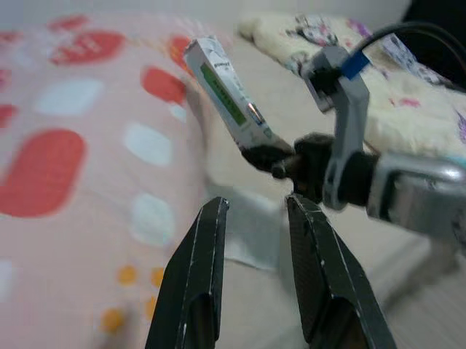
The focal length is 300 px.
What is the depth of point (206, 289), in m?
0.07
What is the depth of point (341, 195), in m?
0.26
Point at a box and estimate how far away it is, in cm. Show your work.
Pixel: (225, 93)
Opposite edges: (192, 41), (264, 146)
Size in the image = sqrt((264 - 192)**2 + (146 - 41)**2) = 127 px
Physical size ~ 13.2 cm
Distance = focal length * physical size / size in the image = 300 * 13.2 / 127 = 31.2 cm
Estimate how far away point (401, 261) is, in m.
0.40
